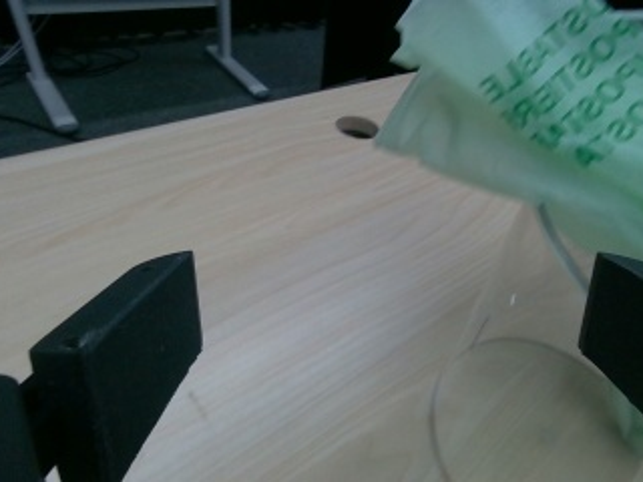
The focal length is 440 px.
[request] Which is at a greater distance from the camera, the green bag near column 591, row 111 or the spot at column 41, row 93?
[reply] The farther one is the spot at column 41, row 93.
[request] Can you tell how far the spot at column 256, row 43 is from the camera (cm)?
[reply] It's roughly 228.4 centimeters from the lens.
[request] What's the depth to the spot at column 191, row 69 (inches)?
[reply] Roughly 79.2 inches.
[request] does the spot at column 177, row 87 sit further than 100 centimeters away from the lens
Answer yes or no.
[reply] Yes.
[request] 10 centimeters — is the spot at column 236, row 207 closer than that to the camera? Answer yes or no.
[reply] No.
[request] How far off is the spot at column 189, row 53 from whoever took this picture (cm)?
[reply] The camera is 212.2 centimeters from the spot at column 189, row 53.
